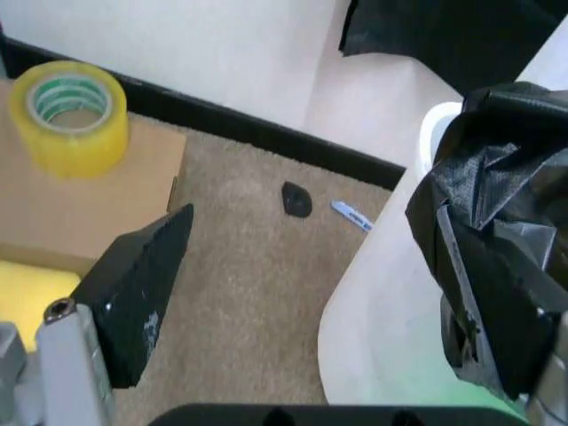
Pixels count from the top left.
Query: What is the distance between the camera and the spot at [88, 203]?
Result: Looks like 0.349 m.
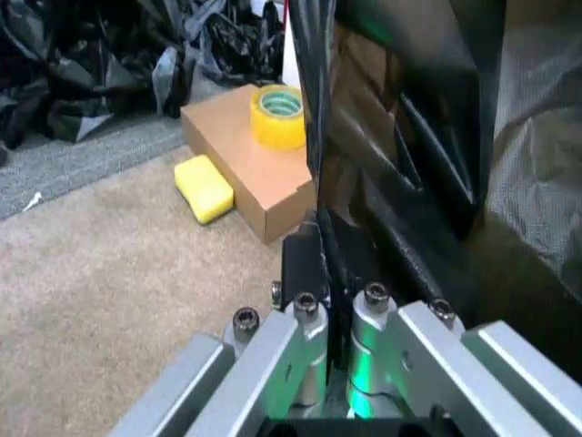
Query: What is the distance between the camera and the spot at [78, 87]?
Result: Looks like 0.578 m.
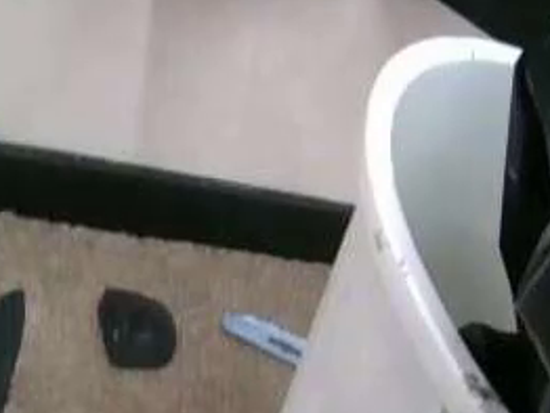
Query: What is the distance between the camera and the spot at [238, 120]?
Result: Looks like 0.565 m.
